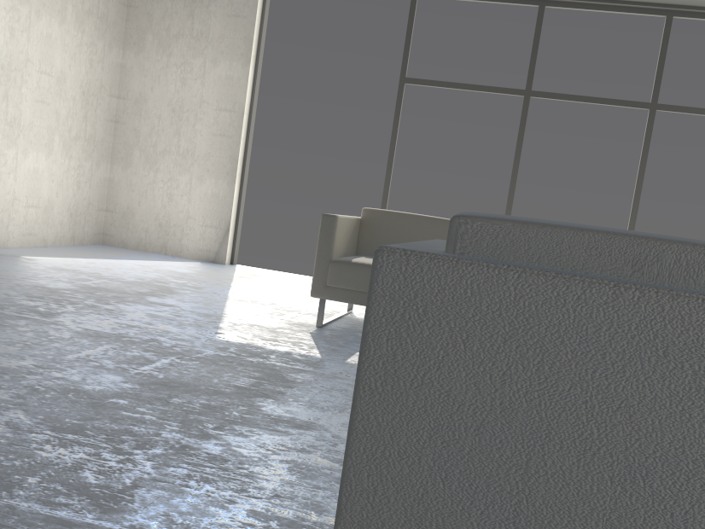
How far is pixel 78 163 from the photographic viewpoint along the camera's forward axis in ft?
20.5

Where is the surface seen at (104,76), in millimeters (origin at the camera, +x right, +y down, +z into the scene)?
(-2105, -1596, 6461)

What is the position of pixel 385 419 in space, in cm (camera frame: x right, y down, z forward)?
(4, 21, 101)

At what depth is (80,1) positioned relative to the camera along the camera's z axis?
5985 millimetres

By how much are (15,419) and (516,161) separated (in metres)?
4.96

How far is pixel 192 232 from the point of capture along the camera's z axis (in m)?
6.60

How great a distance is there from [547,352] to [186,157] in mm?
5961

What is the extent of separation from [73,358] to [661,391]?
2.11 metres

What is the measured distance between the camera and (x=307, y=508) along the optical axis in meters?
1.58

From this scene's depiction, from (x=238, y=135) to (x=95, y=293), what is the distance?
110 inches

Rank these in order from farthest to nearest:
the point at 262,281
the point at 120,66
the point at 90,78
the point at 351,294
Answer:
the point at 120,66, the point at 90,78, the point at 262,281, the point at 351,294

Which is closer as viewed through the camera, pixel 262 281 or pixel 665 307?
pixel 665 307

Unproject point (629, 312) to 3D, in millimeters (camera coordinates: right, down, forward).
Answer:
(344, 60, 941)

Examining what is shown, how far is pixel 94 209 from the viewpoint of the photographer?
6.60m

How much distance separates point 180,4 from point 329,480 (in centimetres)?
568

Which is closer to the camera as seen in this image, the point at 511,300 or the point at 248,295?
the point at 511,300

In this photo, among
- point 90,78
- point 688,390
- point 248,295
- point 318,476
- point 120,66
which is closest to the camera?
point 688,390

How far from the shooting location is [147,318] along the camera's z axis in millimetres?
3497

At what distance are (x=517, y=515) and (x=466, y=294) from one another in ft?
0.97

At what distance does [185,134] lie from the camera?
6578mm

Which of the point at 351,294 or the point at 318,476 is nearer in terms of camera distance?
the point at 318,476

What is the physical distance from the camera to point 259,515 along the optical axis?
4.95 feet

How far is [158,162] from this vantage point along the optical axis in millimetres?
6642
